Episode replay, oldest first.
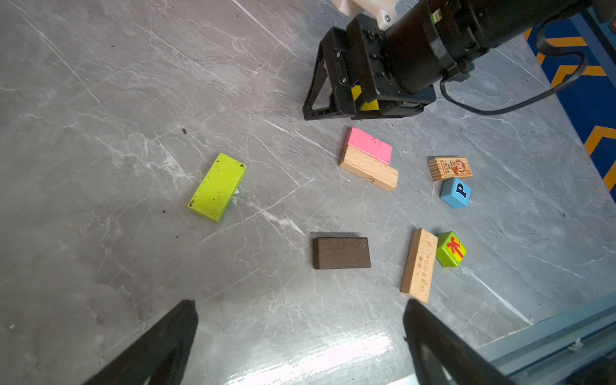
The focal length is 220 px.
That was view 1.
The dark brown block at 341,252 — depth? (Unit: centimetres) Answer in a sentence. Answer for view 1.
The camera's distance to the dark brown block at 341,252 comes out to 22.6cm.
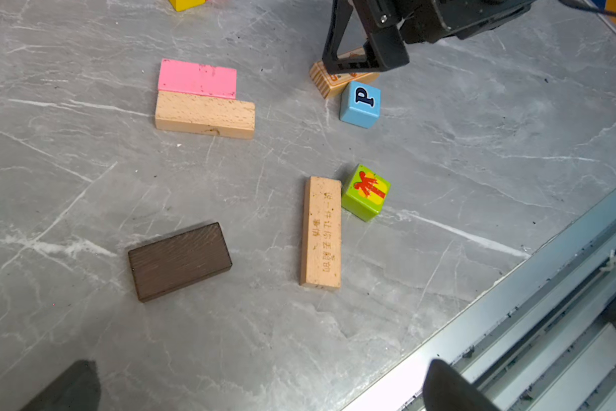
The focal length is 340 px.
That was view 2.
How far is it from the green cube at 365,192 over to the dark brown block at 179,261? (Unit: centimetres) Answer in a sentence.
Measured in 3D, the distance from the green cube at 365,192 to the dark brown block at 179,261 is 14.1cm.
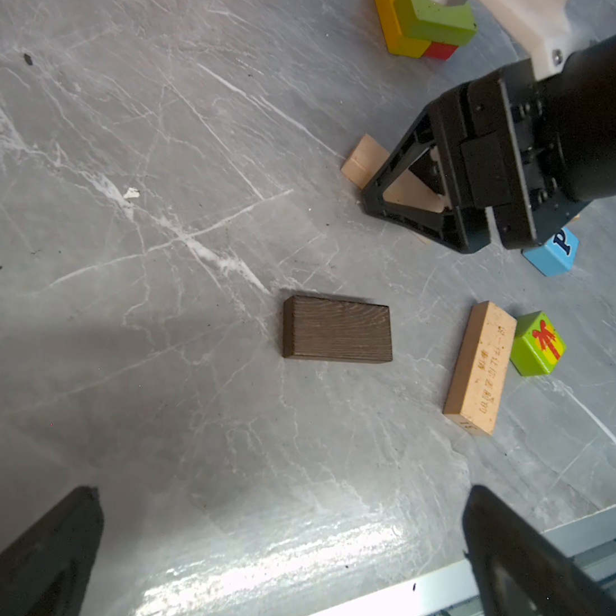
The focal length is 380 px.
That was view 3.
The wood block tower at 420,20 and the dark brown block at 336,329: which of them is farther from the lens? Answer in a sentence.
For the wood block tower at 420,20 versus the dark brown block at 336,329, the deeper object is the wood block tower.
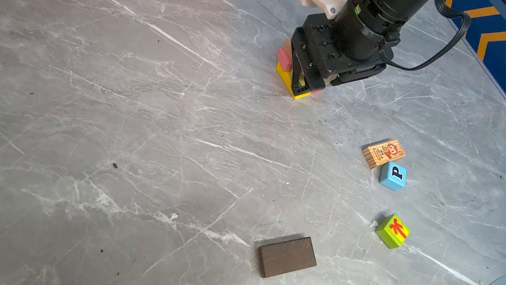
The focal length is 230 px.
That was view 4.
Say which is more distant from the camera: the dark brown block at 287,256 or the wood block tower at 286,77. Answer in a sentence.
Ranking the dark brown block at 287,256 and the wood block tower at 286,77 by depth, the farther comes out as the wood block tower.
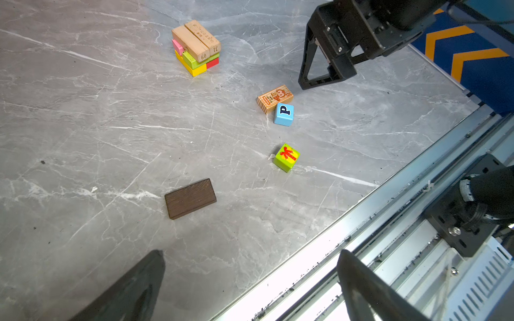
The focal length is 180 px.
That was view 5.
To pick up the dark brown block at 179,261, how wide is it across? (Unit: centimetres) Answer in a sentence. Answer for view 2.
To grasp the dark brown block at 179,261, the gripper must open about 3.2cm.
